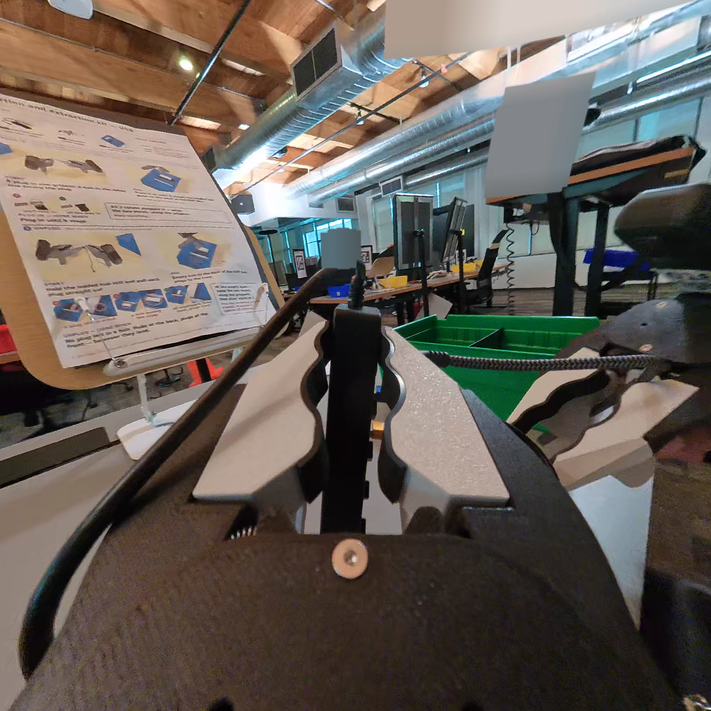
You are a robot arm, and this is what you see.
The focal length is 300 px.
dist pixel [643, 554] to pixel [29, 593]? I need it in m.
Answer:
0.463 meters.
How far does the camera sit from pixel [705, 501]? I need it in m.
Answer:
1.070 meters.
Tell me the distance from the viewpoint to pixel [638, 553]. I need it in m.
Answer:
0.209 meters.
